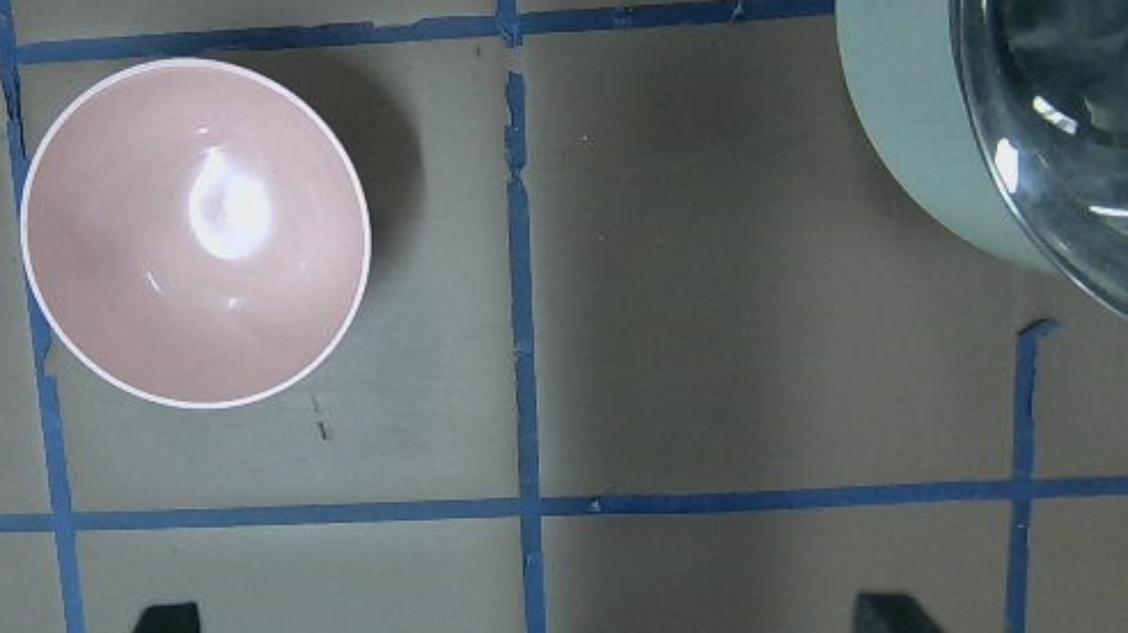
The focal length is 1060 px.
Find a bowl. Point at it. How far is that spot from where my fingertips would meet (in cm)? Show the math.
Where the fingertips would meet: at (519, 627), depth ~ 16.0 cm
Bowl: at (193, 214), depth ~ 50.9 cm
Forward = object depth - fingertip depth = 50.9 - 16.0 = 34.9 cm
Right of the fingertips ~ -13.1 cm
Down from the fingertips ~ -7.1 cm
Distance = sqrt(forward**2 + right**2 + down**2) = sqrt(34.9**2 + (-13.1)**2 + (-7.1)**2) = 37.9 cm
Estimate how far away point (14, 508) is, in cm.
54.9
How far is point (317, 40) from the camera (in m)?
0.497
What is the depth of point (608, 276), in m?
0.510
